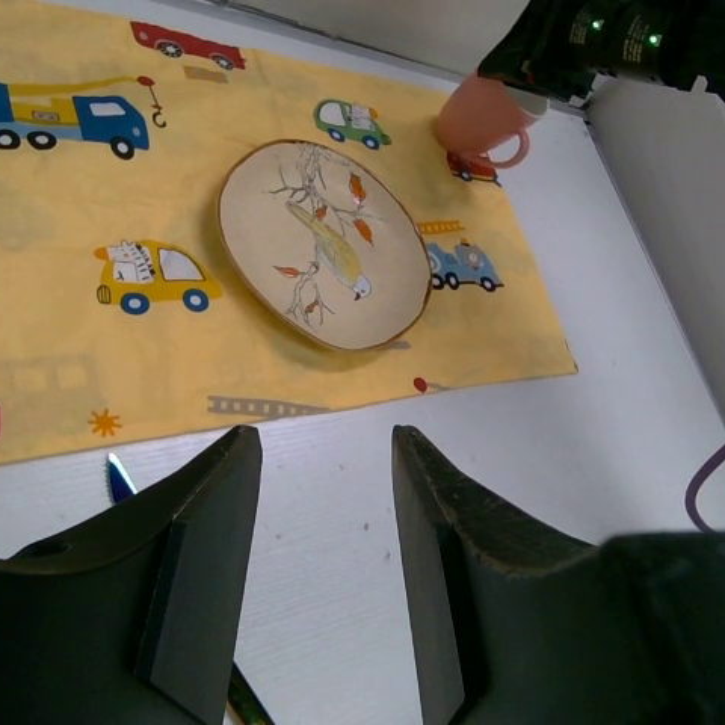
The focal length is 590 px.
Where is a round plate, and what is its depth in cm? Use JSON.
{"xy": [322, 242], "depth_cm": 50.3}
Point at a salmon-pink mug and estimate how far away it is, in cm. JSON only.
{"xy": [484, 114], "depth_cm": 60.4}
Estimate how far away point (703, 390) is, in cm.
76.2
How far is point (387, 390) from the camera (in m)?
0.489
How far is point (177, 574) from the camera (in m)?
0.078
